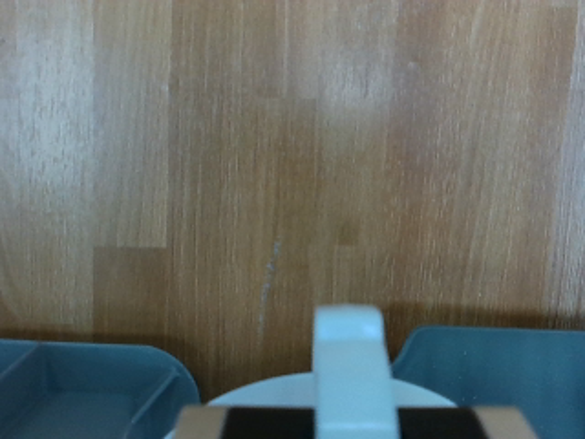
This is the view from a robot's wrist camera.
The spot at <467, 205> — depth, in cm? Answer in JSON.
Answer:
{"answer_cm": 21.4}
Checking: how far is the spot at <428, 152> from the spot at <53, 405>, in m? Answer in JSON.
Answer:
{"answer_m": 0.161}
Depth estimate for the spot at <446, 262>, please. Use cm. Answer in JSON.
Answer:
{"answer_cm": 21.7}
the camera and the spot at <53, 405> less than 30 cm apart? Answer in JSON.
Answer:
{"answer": true}
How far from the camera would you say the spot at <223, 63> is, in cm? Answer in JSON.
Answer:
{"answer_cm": 20.3}
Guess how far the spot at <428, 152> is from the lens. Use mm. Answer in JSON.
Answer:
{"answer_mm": 210}
